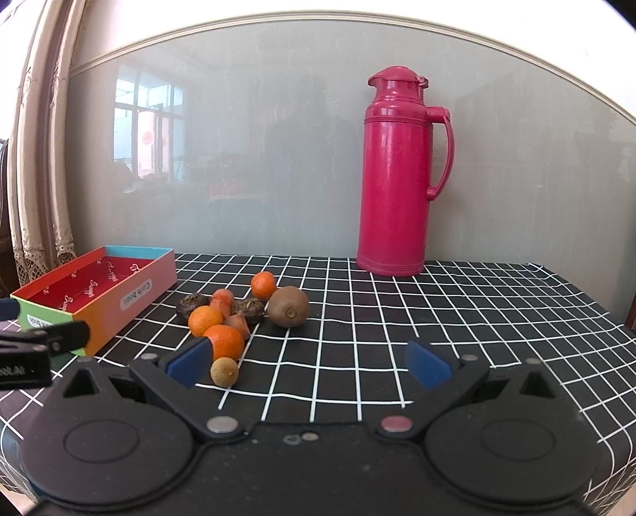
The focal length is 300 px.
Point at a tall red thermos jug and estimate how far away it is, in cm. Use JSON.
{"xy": [398, 192], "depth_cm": 49.2}
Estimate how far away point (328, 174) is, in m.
0.602
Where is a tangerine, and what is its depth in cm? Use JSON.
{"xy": [202, 318], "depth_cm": 31.2}
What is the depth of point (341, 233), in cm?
64.0
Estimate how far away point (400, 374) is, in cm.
27.9
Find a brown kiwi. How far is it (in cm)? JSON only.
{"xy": [288, 307], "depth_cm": 34.0}
